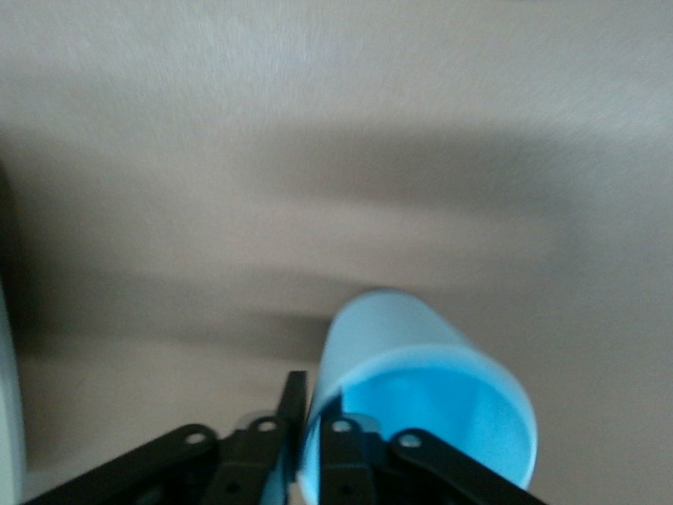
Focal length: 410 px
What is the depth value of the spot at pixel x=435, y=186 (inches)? approximately 7 inches
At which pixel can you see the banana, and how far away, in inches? I don't see a banana.
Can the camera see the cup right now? yep
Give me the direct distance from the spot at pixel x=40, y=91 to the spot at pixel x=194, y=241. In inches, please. approximately 4 inches
